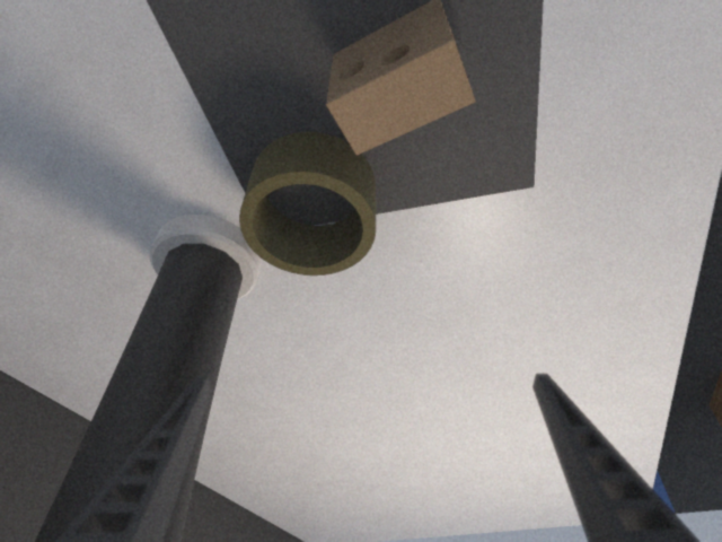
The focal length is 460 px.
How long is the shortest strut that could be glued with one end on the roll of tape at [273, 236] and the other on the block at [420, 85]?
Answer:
30 mm.
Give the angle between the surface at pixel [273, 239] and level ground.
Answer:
90°.
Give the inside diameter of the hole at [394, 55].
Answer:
16 mm.
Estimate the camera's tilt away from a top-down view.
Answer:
46°.
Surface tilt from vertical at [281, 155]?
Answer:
0°.
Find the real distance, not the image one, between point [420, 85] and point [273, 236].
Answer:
166 mm.
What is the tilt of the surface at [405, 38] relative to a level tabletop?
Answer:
90°.
